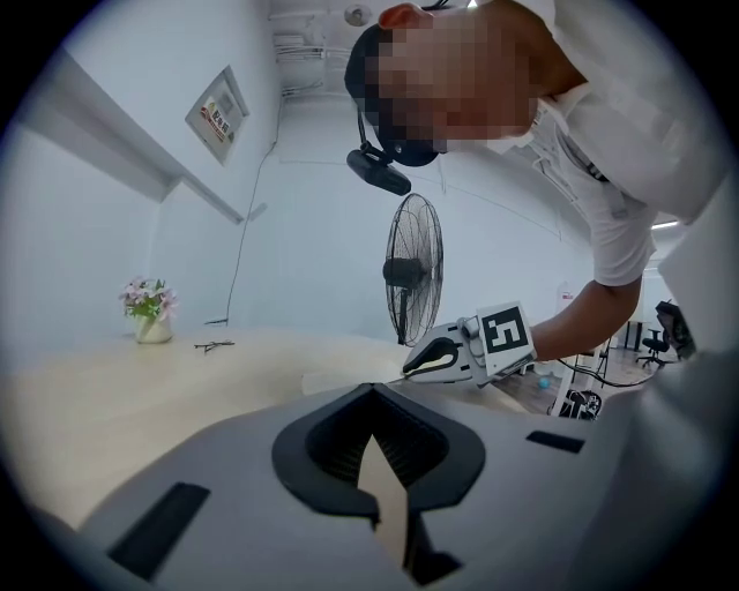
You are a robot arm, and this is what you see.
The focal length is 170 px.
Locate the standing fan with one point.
411,278

